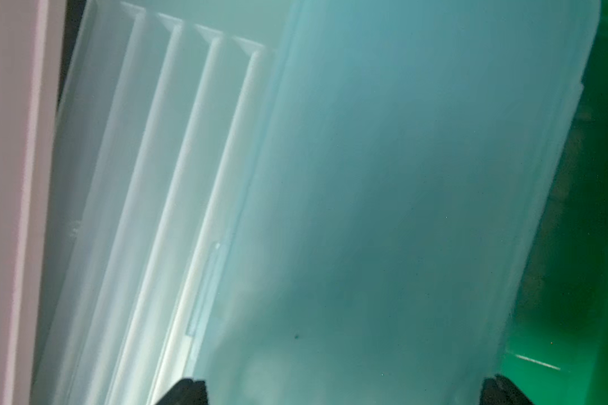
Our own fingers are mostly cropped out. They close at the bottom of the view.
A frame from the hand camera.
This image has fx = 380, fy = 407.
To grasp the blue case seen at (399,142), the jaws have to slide right.
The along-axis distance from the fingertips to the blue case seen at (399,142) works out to 3 cm.
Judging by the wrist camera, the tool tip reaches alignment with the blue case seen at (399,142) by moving up.
